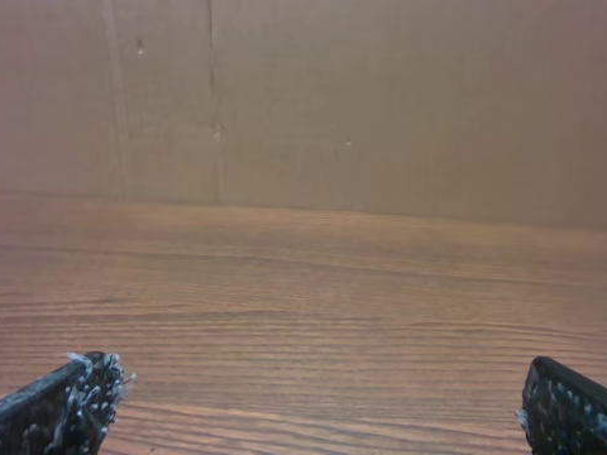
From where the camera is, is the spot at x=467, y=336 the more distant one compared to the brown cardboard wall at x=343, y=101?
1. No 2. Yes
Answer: 1.
